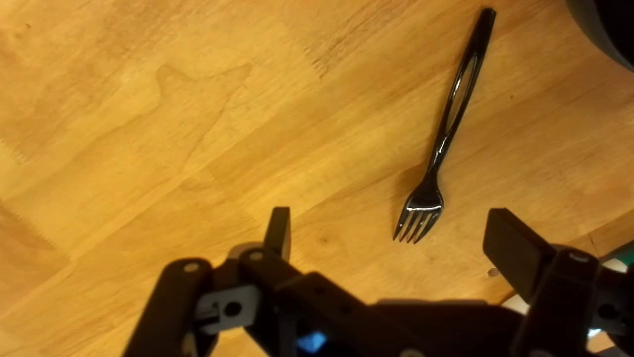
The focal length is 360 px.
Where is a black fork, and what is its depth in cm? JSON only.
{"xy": [423, 206], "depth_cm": 27.5}
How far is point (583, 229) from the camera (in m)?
0.30
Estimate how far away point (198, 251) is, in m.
0.31
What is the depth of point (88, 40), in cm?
23.7
